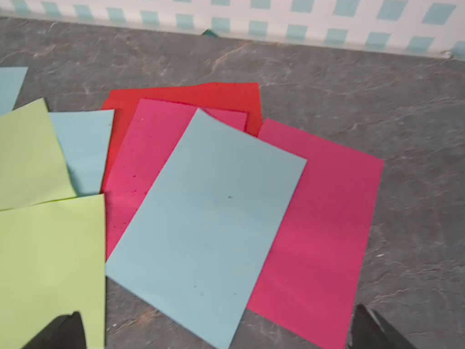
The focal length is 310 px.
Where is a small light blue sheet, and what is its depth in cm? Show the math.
Position in the image: (83, 146)
Opposite edges: (81, 111), (85, 195)
Apparent size = √((85 - 81)² + (195 - 111)²) = 84 px
Real size ≈ 11.5 cm
Depth = focal length · real size / apparent size = 310 · 11.5 / 84 = 42.4 cm
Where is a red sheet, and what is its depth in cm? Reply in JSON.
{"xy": [184, 96], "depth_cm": 42.8}
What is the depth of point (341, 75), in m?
0.433
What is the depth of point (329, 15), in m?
0.458
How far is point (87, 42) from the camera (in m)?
0.485
